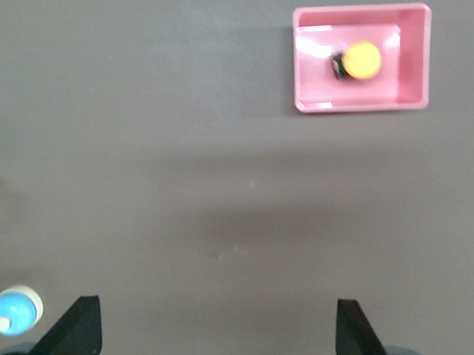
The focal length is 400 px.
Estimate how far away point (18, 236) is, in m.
0.551
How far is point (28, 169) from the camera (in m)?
0.533
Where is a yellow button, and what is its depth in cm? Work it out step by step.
Position in the image: (363, 60)
Edges: (342, 60), (380, 60)
Apparent size = 380 - 342 = 38 px
Actual size: about 4.1 cm
Distance = focal length * actual size / apparent size = 400 * 4.1 / 38 = 43.2 cm
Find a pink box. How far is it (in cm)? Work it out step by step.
Position in the image: (397, 27)
Edges: (294, 60), (428, 56)
Apparent size = sqrt((428 - 294)^2 + (60 - 56)^2) = 134 px
Actual size: about 15.4 cm
Distance = focal length * actual size / apparent size = 400 * 15.4 / 134 = 46.0 cm
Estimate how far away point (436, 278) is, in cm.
55.5
